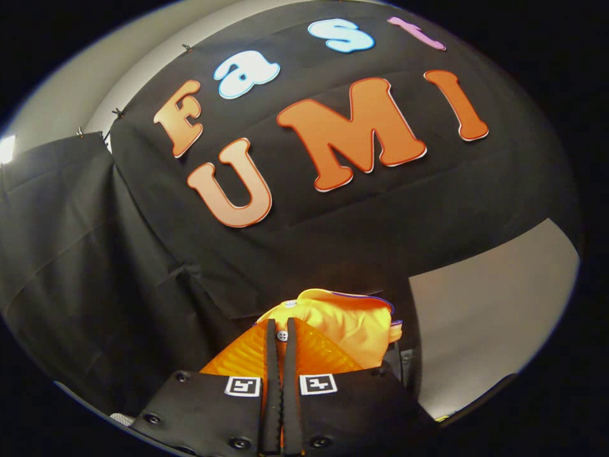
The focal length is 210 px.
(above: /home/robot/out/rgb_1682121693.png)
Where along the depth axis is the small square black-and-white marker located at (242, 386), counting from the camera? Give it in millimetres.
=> approximately 57 mm
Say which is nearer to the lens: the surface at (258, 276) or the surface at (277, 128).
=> the surface at (277, 128)
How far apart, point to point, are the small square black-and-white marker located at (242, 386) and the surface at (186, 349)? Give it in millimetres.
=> approximately 951 mm
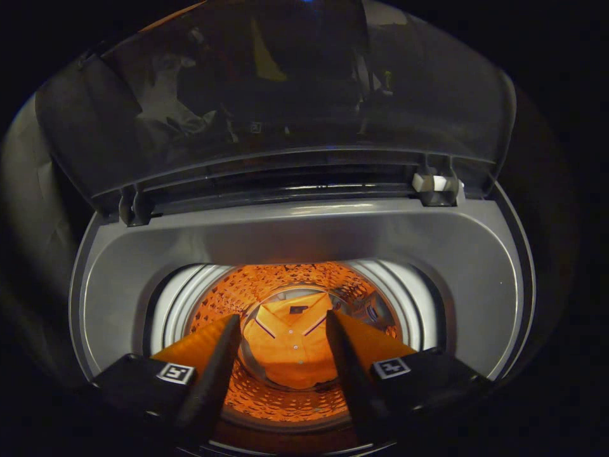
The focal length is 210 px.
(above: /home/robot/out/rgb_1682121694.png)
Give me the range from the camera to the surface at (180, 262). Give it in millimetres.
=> approximately 158 mm
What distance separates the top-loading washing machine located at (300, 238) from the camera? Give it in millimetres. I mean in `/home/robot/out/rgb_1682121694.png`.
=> approximately 137 mm
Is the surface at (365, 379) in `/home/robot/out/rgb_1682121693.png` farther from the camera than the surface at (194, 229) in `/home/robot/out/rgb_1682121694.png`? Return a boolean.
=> false
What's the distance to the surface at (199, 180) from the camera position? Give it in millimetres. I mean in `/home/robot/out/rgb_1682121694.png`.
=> approximately 126 mm
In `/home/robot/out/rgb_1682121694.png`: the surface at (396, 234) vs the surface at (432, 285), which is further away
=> the surface at (432, 285)
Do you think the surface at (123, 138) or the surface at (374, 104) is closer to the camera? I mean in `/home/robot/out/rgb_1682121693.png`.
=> the surface at (374, 104)
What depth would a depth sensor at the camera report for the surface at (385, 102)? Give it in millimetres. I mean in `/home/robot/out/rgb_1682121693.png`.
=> approximately 457 mm
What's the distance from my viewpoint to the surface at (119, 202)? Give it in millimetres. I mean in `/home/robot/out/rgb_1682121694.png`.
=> approximately 121 mm
